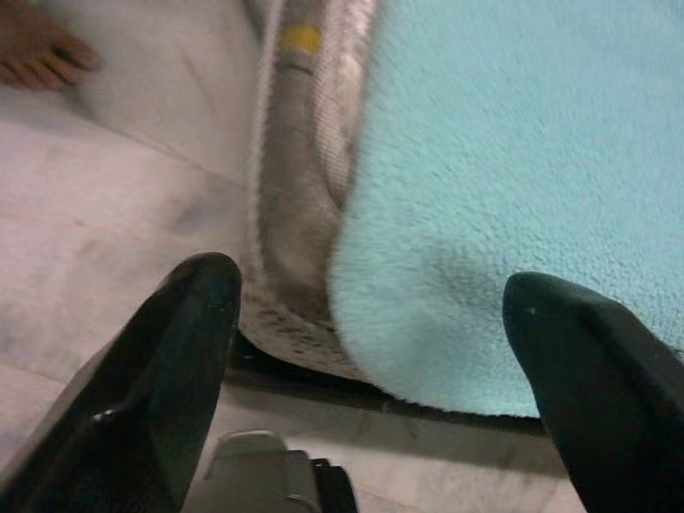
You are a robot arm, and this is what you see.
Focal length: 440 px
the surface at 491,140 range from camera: 12.6 centimetres
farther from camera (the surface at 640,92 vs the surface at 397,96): the surface at 640,92
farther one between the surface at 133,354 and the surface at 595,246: the surface at 595,246
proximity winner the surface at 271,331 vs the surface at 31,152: the surface at 271,331
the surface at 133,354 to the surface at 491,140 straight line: 10.8 centimetres
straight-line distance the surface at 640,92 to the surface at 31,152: 63.0 centimetres
